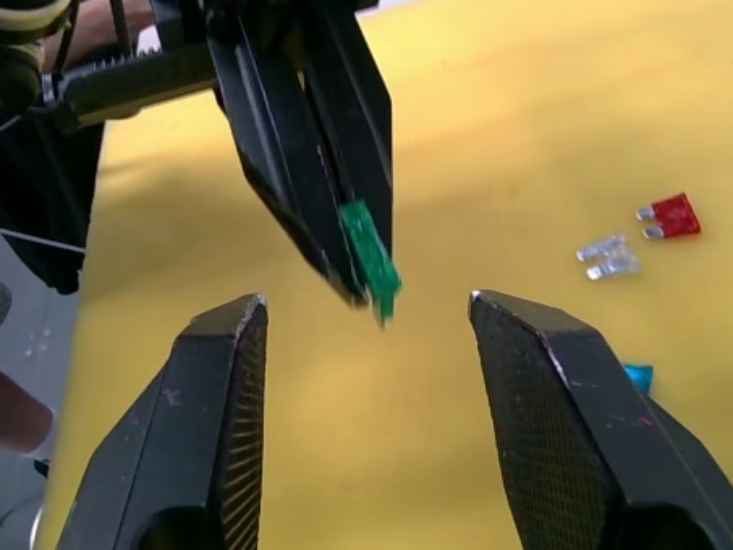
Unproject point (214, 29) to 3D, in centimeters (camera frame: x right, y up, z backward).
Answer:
(-3.5, 5.6, -14.2)

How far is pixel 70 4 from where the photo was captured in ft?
0.876

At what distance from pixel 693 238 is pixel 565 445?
218mm

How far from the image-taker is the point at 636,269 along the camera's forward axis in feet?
0.824

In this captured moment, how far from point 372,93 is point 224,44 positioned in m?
0.037

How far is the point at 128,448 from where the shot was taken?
0.063m

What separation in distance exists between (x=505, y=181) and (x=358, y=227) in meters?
0.192

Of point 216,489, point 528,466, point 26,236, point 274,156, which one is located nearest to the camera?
point 216,489

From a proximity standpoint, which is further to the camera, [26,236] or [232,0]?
[26,236]

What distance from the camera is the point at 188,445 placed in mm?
63

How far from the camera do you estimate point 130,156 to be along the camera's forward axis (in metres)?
0.380

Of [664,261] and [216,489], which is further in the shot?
[664,261]

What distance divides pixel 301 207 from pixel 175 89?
6.3 centimetres

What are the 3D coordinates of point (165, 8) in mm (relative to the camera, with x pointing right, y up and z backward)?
(-47, 63, -145)

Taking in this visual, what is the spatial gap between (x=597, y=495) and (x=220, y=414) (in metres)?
0.038

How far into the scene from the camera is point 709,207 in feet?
0.865

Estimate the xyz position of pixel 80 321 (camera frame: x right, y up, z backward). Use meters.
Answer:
(-0.141, -0.023, -0.304)

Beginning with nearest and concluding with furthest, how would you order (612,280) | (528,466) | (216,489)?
(216,489)
(528,466)
(612,280)

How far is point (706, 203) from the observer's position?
0.871 feet

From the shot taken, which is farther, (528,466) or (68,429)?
(68,429)

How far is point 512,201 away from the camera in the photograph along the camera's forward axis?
0.934 feet

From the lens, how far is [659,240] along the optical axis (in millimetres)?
259

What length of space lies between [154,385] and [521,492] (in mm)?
49
